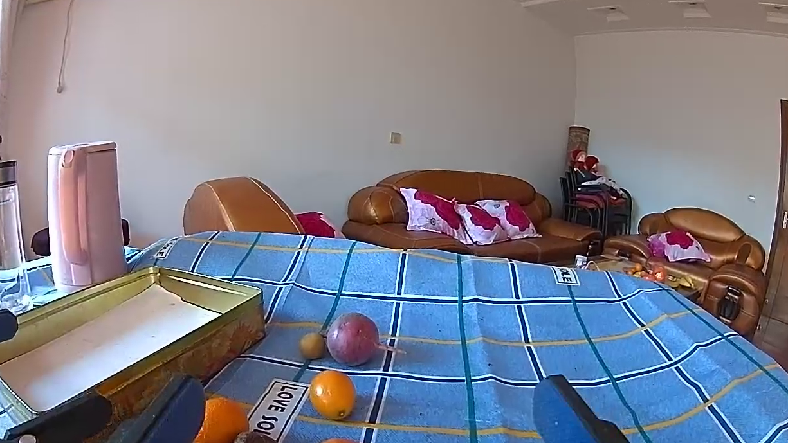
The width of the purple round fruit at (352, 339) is 5.1 centimeters.
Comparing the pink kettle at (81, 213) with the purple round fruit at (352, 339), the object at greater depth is the pink kettle.
